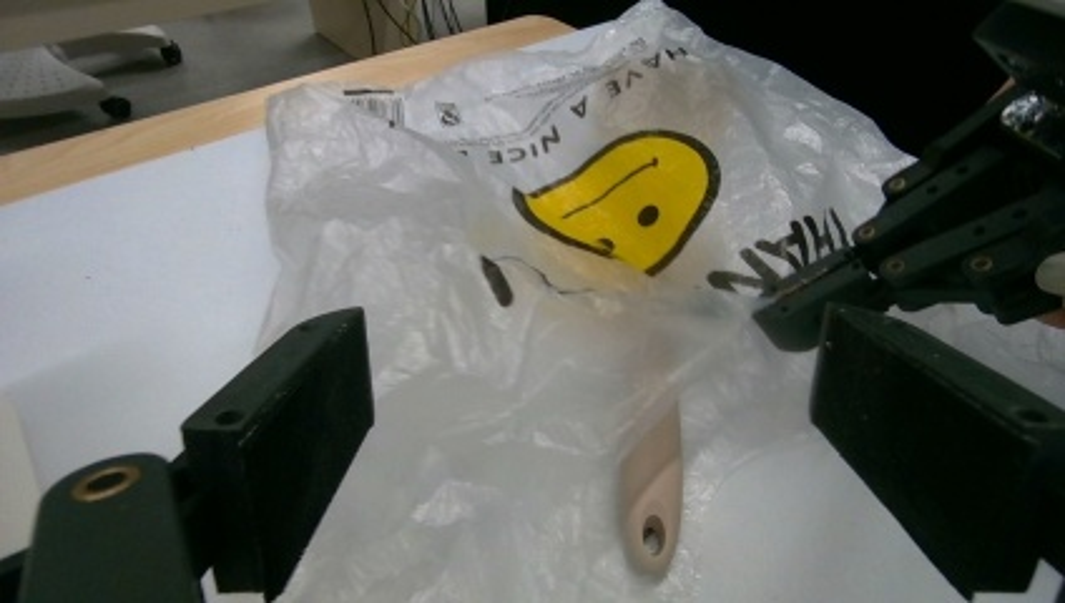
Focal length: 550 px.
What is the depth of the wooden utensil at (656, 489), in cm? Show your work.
Physical size ≈ 2.4 cm
Endpoints: (619, 489), (681, 489)
Size in pixels = 681 - 619 = 62 px
Distance from the camera = focal length × physical size / size in pixels = 550 × 2.4 / 62 = 21.3 cm
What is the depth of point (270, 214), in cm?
30.4
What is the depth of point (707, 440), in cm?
22.8
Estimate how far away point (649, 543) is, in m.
0.20
